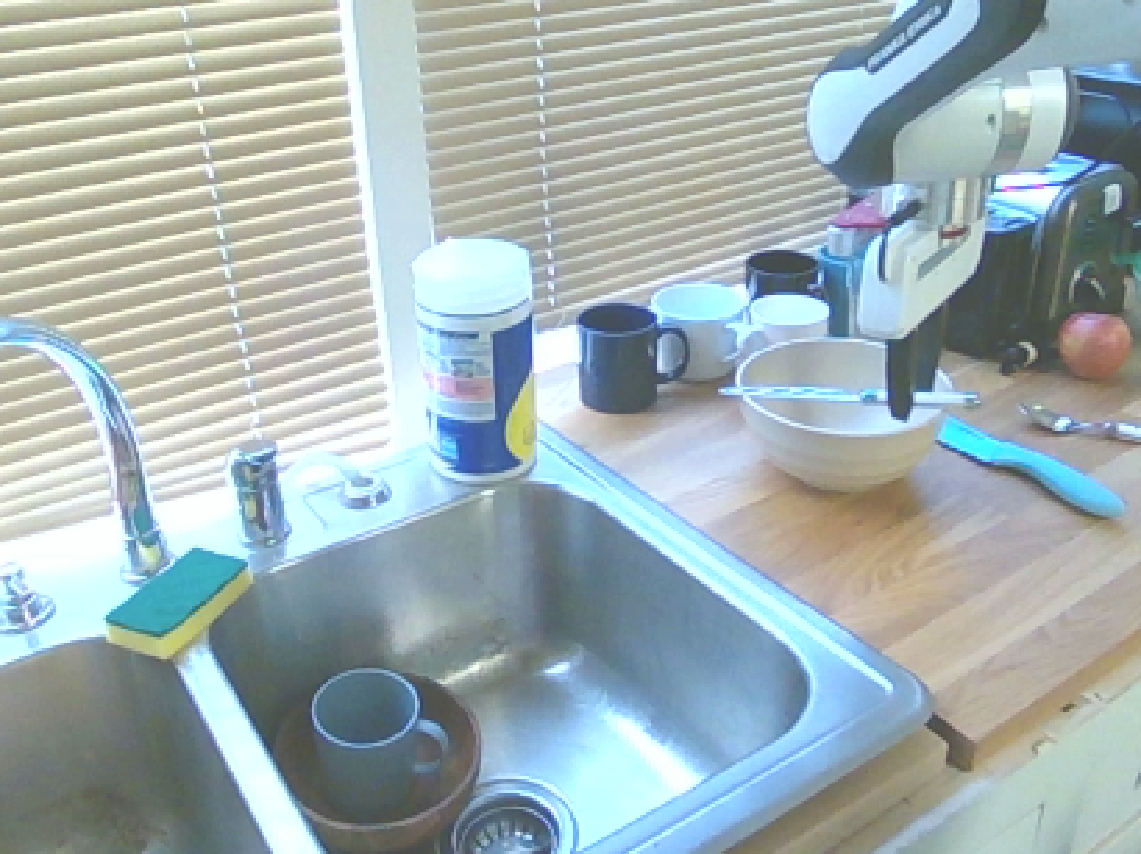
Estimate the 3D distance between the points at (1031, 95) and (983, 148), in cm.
4.4
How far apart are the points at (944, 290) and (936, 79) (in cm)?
31.1
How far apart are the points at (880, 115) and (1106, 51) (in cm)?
14.6
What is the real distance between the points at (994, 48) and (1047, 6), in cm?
3.5
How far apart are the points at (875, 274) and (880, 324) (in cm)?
3.9
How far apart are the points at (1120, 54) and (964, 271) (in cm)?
38.7
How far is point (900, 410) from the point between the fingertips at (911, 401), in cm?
3.7
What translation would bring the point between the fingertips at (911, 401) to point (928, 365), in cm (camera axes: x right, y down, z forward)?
1.8, -3.1, 1.0
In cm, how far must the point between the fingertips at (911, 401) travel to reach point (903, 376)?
5.9
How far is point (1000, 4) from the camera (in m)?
0.58
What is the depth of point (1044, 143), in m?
0.74
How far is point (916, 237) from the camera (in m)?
0.83
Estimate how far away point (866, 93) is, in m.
0.71
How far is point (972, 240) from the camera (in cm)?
94.3
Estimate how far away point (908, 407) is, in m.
0.91
